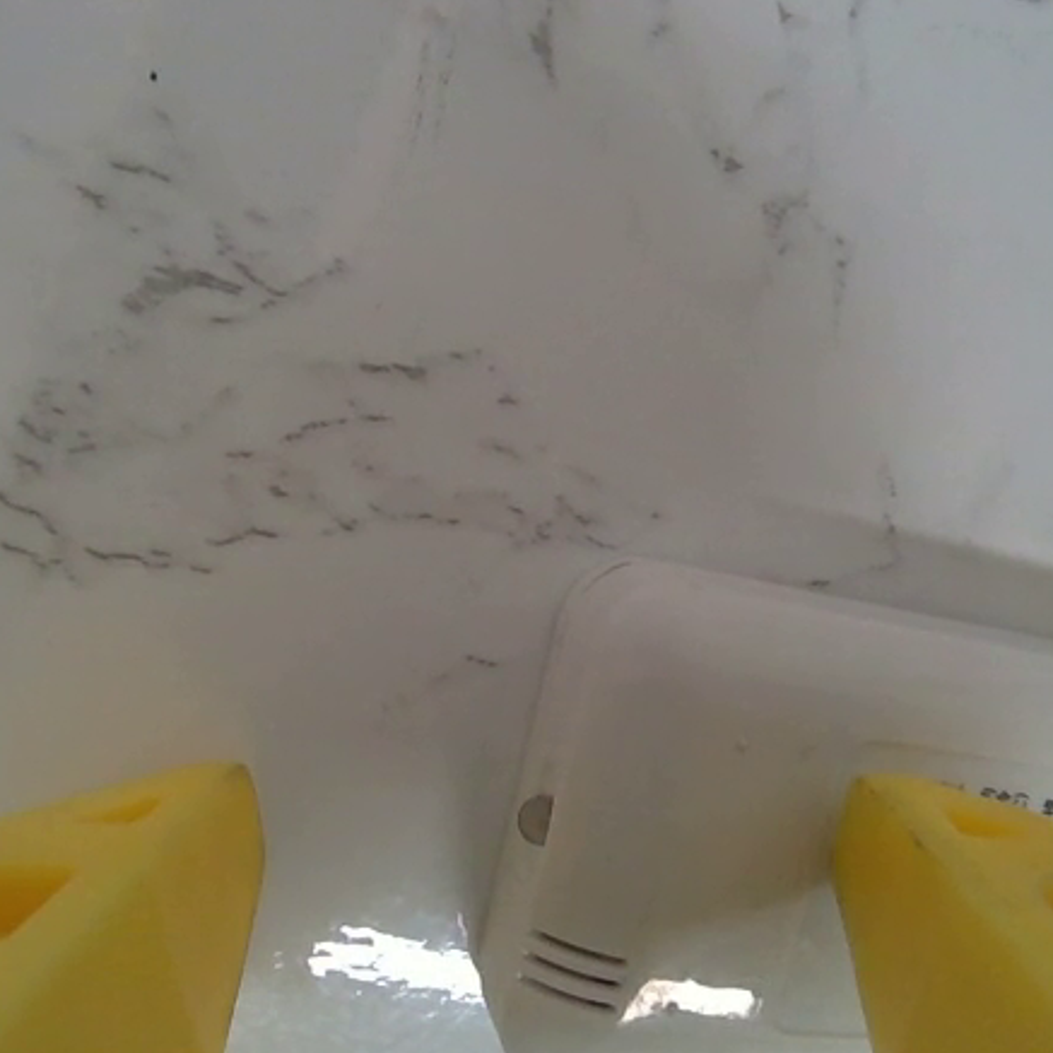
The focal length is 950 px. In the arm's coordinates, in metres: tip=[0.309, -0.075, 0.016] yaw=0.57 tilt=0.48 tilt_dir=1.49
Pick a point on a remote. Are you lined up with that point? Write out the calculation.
Remote: at (740, 769)
Spot straight below the gripper: (553, 817)
Gap right in the picture ≈ 0.015 m
Gap up in the picture ≈ 0.007 m
Picture right, in the arm's axes = (cos(yaw), sin(yaw)) = (cos(0.57), sin(0.57)) = (0.842, 0.540)
Picture up, in the arm's axes = (-sin(yaw), cos(yaw)) = (-0.540, 0.842)
Move = gap right × picture right + gap up × picture up = 0.015 × (0.842, 0.540) + 0.007 × (-0.540, 0.842) = (0.009, 0.014) m
Goal = tip + move = (0.309, -0.075) + (0.009, 0.014) = (0.318, -0.061) m
Distance to move = √(0.009² + 0.014²) = 0.017 m
Lined up (within 0.02 m)? 0.017 < 0.02, so yes
